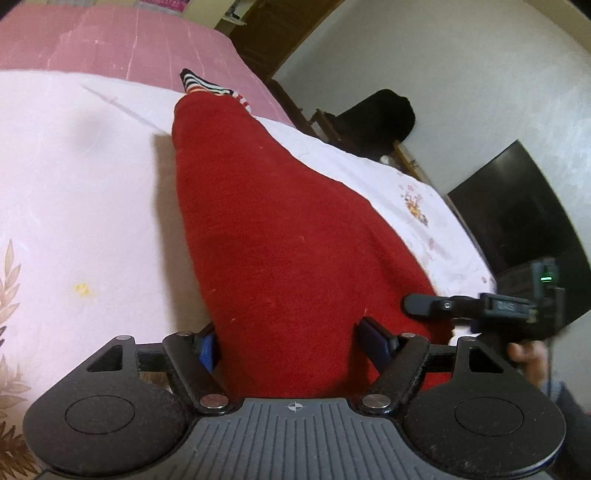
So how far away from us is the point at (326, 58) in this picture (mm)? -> approximately 2498 millimetres
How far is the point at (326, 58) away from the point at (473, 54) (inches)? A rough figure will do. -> approximately 64 inches
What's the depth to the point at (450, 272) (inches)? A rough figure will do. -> approximately 21 inches
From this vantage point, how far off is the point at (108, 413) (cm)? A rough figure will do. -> approximately 5 centimetres
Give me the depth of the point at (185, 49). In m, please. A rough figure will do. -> approximately 0.86 metres
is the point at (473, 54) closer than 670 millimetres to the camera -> no
